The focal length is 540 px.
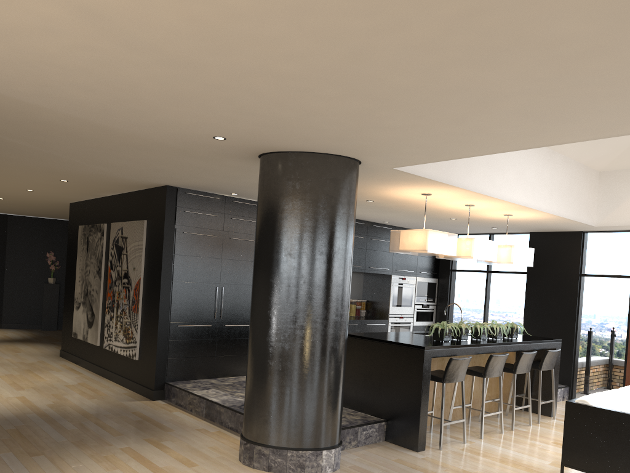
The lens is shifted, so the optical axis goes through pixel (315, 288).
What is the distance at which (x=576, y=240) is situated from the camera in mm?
8805

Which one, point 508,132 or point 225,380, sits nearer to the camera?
point 508,132

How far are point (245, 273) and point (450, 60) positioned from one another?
215 inches

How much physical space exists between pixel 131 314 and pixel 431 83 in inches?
224

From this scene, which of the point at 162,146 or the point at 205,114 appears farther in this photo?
the point at 162,146

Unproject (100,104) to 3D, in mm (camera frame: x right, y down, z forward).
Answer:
(-1430, -1227, 3621)

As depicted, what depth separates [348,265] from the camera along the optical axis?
476 cm

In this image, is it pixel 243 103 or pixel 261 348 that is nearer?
pixel 243 103

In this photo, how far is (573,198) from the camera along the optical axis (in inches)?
298

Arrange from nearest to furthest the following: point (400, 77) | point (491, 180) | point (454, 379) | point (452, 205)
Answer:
point (400, 77), point (454, 379), point (491, 180), point (452, 205)

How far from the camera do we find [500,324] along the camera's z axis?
691cm

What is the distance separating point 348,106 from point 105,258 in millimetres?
6054

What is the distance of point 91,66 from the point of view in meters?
2.95

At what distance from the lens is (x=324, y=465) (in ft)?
15.4

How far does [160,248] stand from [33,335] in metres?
6.94

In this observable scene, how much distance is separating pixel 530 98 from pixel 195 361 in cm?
547

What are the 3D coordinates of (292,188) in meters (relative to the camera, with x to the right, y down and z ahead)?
(-0.19, -0.85, 4.60)

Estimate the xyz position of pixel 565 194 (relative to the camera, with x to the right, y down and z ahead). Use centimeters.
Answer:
(341, -127, 739)

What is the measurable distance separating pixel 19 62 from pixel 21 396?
4.92 meters

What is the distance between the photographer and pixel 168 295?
6.95 meters

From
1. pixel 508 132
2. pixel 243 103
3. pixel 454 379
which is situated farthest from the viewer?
pixel 454 379

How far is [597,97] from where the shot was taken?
114 inches

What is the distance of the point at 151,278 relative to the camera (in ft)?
23.2
